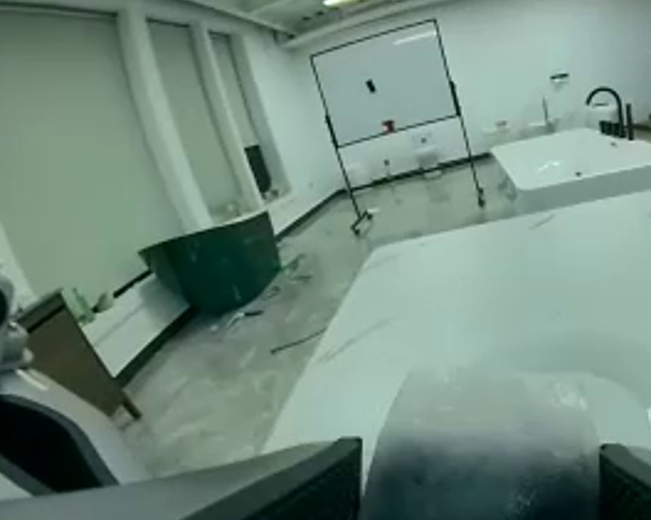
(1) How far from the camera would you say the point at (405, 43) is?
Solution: About 317.2 cm from the camera.
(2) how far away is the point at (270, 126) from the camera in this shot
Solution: 509.0 cm.
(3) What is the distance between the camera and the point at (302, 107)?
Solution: Approximately 593.4 cm.
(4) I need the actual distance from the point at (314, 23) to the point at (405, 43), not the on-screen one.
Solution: That's roughly 295.1 cm.
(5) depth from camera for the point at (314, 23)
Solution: Maybe 545.9 cm.
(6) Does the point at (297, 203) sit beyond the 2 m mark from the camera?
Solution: yes
